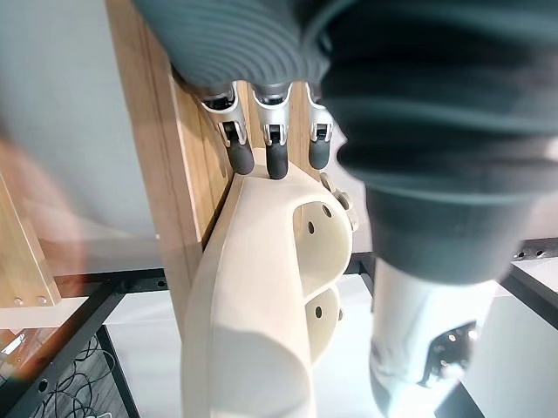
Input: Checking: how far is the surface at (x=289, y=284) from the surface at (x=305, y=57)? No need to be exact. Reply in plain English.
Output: I get 3 inches.
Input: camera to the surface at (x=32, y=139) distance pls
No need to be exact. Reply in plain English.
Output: About 10 inches.
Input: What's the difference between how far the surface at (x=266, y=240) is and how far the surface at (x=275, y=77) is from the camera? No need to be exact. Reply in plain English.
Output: 1 inch more distance.
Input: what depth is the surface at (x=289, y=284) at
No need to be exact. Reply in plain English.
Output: Approximately 4 inches.
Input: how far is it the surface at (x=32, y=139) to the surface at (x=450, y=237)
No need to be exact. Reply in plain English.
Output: It's about 13 inches.
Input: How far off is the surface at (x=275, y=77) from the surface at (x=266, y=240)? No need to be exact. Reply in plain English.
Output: That's roughly 2 inches.
